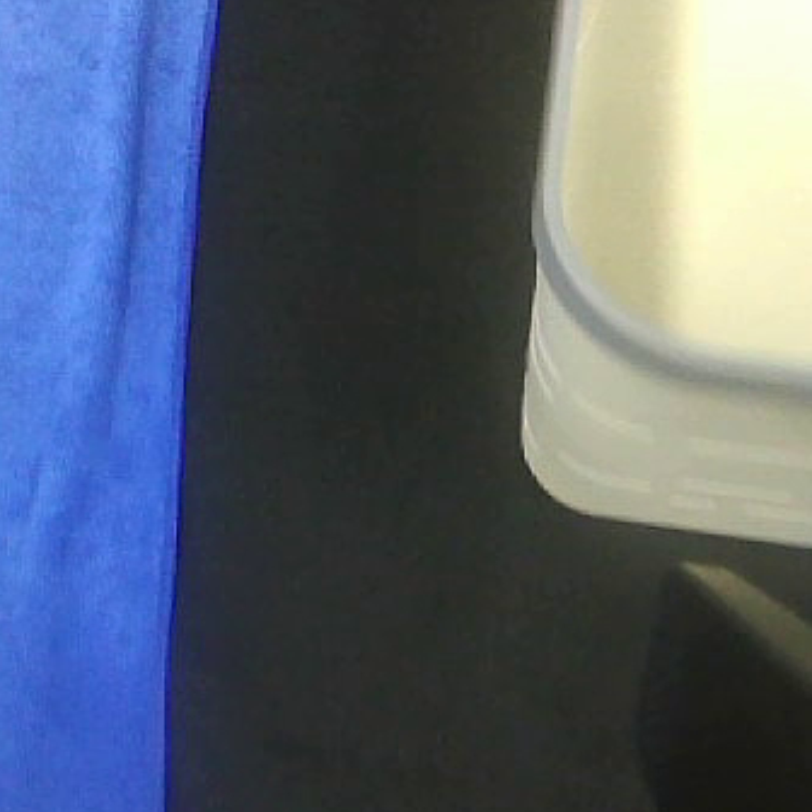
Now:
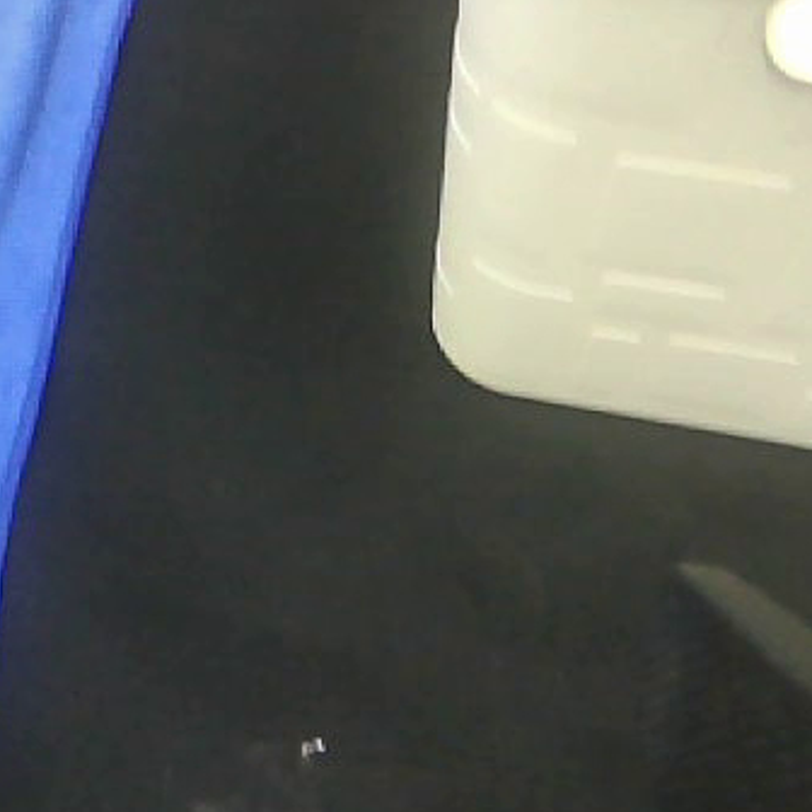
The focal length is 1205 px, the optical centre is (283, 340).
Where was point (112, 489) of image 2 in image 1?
[248, 639]
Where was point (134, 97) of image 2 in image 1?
[222, 195]
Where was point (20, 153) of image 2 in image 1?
[124, 274]
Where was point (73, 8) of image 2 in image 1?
[152, 84]
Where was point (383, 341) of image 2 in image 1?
[476, 463]
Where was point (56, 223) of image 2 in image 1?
[167, 354]
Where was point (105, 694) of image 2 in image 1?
out of view
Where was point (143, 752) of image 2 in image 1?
out of view
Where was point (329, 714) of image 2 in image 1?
out of view
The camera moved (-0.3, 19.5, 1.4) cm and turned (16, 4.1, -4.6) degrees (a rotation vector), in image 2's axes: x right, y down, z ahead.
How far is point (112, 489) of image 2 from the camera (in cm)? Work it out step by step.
Match in image 1: (248, 639)
Lens distortion: small
Corrected for the turn = (248, 639) rotated by (-16, -4.1, 4.6) degrees = (110, 1028)
Disparity in y = 1028 - 489 = 539 px
Pixels from centre = 1028 - 340 = 688 px
Depth = (focal length * move down - pixels from centre * move ahead) / disparity = (1205 * 19.5 - 688 * 1.4) / 539 = (23497.5 - 963.2) / 539 = 22534.3 / 539 = 41.8 cm
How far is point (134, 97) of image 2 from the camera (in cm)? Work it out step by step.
Match in image 1: (222, 195)
Lens distortion: small
Corrected for the turn = (222, 195) rotated by (-16, -4.1, 4.6) degrees = (132, 526)
Disparity in y = 526 - 97 = 429 px
Pixels from centre = 526 - 340 = 186 px
Depth = (focal length * move down - pixels from centre * move ahead) / disparity = (1205 * 19.5 - 186 * 1.4) / 429 = (23497.5 - 260.4) / 429 = 23237.1 / 429 = 54.2 cm
